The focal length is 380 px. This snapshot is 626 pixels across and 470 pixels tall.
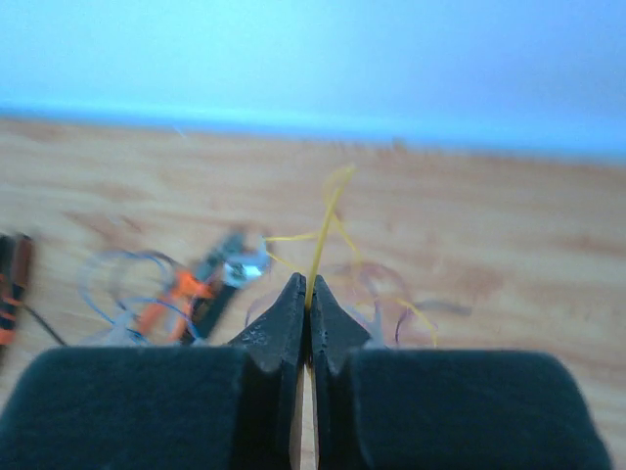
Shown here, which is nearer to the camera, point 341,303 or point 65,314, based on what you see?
point 341,303

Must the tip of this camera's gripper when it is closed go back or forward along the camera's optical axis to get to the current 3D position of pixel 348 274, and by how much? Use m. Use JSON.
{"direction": "forward", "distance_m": 0.250}

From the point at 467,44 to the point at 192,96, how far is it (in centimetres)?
31.4

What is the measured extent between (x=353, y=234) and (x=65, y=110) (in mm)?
463

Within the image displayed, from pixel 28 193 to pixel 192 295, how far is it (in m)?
0.31

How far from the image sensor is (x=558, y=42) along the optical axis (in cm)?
28.5

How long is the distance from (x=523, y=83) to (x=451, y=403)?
1.248 feet

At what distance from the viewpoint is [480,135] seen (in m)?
0.41

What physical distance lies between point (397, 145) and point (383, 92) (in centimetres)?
6.6

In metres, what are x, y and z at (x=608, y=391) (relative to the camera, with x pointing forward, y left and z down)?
(0.326, -0.258, 0.137)

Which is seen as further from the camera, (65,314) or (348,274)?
(65,314)

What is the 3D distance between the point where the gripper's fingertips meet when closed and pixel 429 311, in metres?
0.26

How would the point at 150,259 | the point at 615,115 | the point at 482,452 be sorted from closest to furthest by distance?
the point at 482,452 → the point at 615,115 → the point at 150,259

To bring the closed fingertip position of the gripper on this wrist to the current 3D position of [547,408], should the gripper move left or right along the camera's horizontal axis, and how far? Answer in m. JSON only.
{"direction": "right", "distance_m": 0.025}

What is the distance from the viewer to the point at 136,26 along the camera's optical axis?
1.176ft

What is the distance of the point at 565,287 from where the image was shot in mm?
354

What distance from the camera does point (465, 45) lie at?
1.001 feet

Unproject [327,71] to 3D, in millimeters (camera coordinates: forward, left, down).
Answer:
(370, -17, -156)

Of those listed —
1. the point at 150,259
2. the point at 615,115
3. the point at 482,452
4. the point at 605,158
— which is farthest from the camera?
the point at 150,259

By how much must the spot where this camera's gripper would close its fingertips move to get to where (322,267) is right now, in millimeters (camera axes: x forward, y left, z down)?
(258, -19, 18)

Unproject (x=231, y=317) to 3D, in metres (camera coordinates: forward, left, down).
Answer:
(0.412, 0.086, 0.092)

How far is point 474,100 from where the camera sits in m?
0.37

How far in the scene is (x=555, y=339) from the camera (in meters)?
0.34

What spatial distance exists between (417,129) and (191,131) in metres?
0.28

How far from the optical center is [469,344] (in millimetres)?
358

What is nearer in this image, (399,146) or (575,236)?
(575,236)

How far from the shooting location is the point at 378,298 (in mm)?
387
